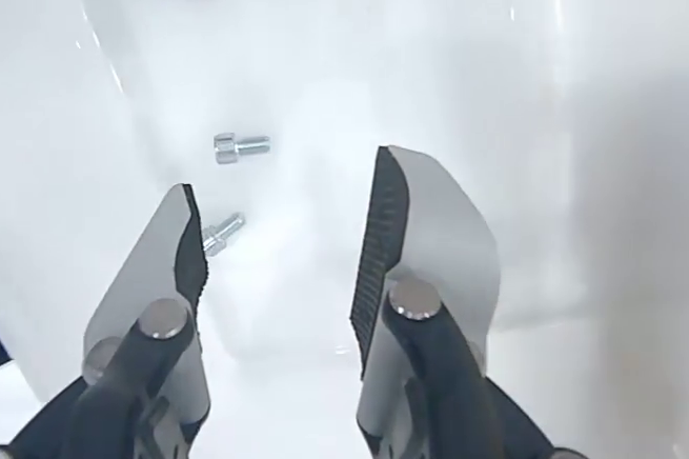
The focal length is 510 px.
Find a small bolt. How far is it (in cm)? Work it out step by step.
Pixel: (231, 148)
Endpoints: (215, 148), (269, 148)
Span in pixels = 269 - 215 = 54 px
True span: about 2.4 cm
Distance = focal length * true span / span in pixels = 510 * 2.4 / 54 = 22.7 cm
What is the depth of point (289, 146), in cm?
21.5
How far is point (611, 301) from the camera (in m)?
0.200
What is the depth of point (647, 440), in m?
0.169
